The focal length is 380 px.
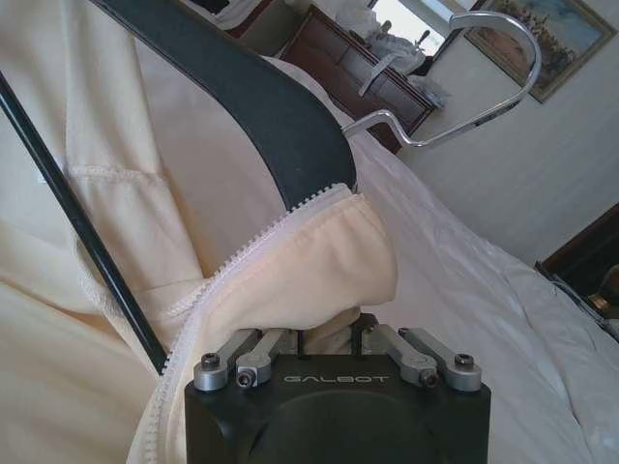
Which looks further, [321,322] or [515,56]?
[515,56]

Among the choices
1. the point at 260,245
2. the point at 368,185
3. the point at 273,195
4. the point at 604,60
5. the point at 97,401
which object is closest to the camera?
the point at 260,245

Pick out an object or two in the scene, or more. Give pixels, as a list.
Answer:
- clothes (117,127)
- hanger (262,107)

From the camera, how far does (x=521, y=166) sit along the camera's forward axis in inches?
122.43

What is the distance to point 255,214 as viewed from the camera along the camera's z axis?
1.444 feet

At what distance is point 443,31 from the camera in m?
2.926

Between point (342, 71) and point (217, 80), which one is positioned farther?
point (342, 71)

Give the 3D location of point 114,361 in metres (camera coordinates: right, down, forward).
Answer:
(-0.106, 0.071, 0.211)

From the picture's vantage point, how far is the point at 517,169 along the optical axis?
3124mm

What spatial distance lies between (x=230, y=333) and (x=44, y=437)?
105 mm

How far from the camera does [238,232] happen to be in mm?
394

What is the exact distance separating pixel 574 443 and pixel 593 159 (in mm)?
3208

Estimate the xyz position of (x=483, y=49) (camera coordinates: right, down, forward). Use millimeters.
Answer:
(1392, -1438, 2930)

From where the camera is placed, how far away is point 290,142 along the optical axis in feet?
0.538

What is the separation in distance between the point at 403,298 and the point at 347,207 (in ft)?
1.289

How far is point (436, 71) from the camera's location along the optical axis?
10.097 feet

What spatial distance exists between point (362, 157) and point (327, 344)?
0.956 metres

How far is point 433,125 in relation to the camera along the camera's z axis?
3210 millimetres
